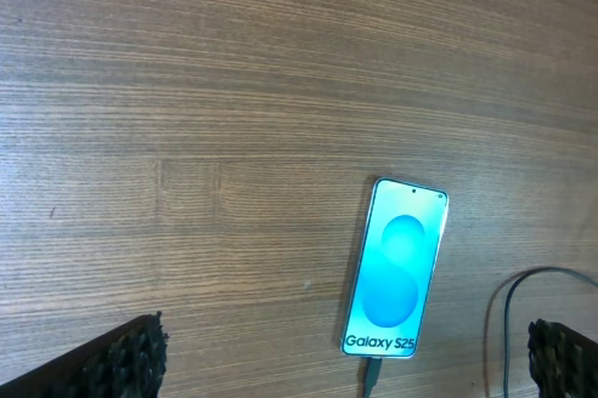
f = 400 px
Relative to the hand, does the blue-screened smartphone at (407,211) fall on the left or right?
Right
remaining fingertip advance to the blue-screened smartphone at (407,211)? Give it in centimeters.
21.6 centimeters
